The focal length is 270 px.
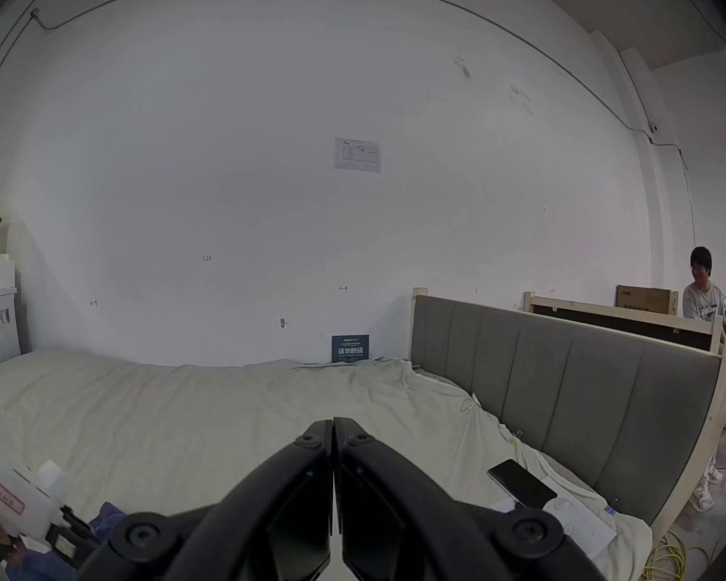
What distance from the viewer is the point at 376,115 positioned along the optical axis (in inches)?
48.14

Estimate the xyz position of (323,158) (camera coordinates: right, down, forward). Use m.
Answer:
(-0.171, -0.611, 1.168)

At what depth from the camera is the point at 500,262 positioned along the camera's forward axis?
1.473 m

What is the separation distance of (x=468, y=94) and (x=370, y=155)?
0.873 m

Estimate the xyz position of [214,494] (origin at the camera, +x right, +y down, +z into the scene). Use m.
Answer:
(-0.255, 0.361, 0.343)

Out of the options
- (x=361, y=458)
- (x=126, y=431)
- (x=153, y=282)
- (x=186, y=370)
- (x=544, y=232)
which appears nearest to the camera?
(x=361, y=458)

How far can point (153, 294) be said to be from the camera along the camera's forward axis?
980 mm

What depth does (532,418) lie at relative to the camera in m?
0.504

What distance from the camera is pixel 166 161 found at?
95.6 cm

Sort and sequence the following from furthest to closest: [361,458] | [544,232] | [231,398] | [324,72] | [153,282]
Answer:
[544,232] → [324,72] → [153,282] → [231,398] → [361,458]

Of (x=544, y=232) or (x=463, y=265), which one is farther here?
(x=544, y=232)

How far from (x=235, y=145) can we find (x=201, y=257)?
1.763 ft

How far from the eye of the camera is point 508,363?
2.034ft

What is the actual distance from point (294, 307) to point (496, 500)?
102.5cm

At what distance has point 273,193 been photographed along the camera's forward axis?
1.115m

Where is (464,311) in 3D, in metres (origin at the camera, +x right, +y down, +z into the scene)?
(0.328, 0.066, 0.846)

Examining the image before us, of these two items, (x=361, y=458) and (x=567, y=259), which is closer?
(x=361, y=458)

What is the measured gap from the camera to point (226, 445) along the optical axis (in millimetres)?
495

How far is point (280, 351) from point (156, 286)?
647 mm

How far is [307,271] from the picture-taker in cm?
117.9

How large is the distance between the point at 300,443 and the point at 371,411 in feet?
2.285

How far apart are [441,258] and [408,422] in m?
0.907

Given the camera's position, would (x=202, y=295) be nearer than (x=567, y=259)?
Yes
